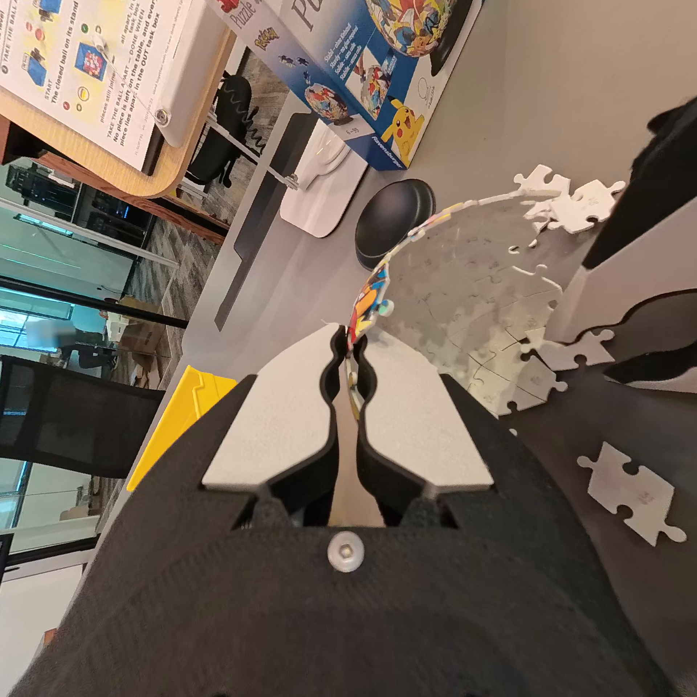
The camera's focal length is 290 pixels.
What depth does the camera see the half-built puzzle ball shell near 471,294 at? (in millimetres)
182
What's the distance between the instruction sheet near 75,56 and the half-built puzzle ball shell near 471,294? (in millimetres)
395
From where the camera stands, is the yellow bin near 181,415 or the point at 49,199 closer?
yellow bin near 181,415
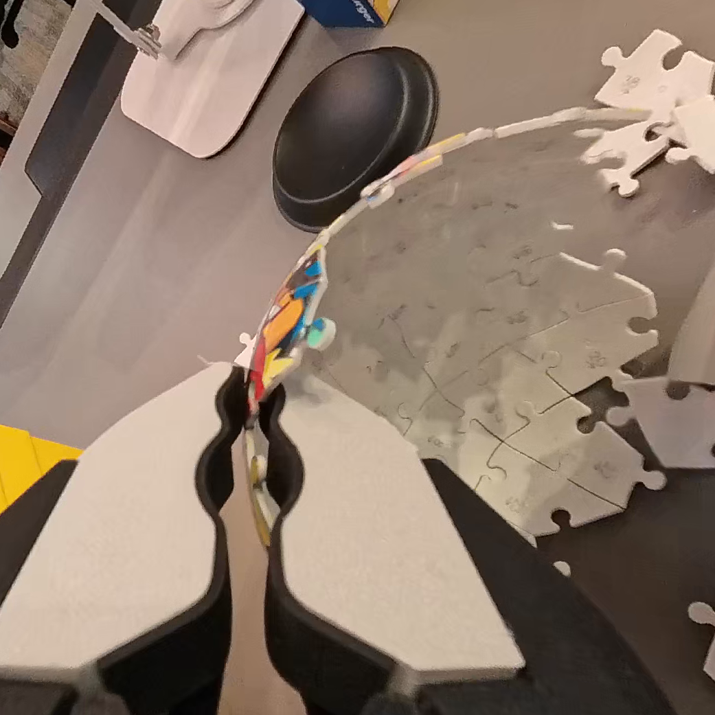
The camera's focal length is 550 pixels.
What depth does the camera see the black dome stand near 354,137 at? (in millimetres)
267
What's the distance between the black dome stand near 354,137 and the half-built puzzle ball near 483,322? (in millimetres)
120
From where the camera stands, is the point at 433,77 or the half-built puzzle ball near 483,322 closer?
half-built puzzle ball near 483,322
